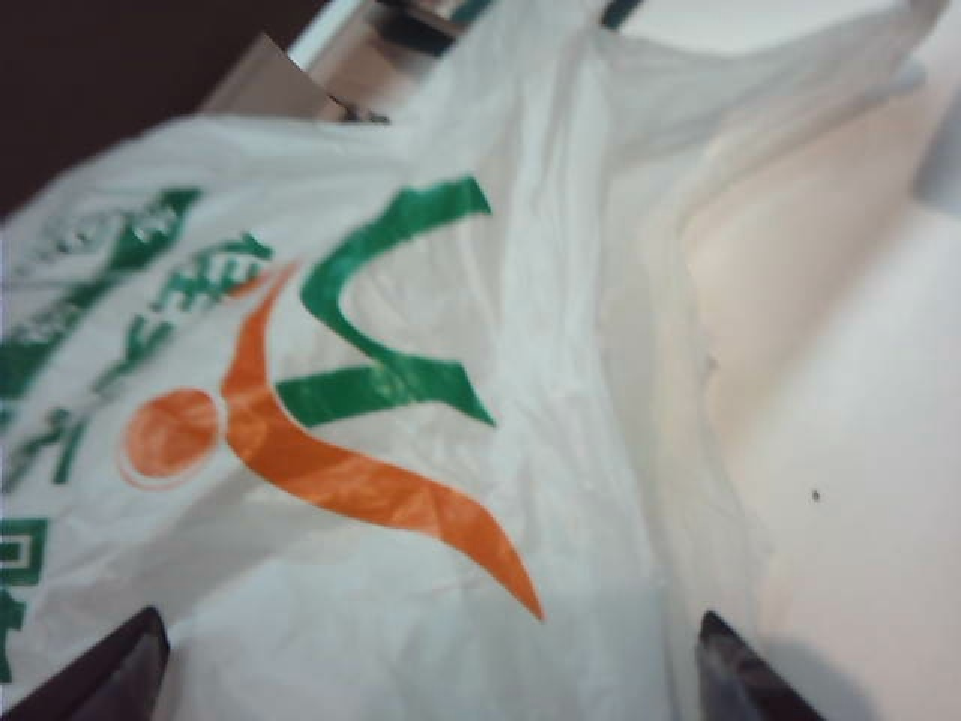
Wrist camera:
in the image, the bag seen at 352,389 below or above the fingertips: above
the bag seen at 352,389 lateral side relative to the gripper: left
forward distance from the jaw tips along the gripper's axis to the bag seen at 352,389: 3.6 centimetres
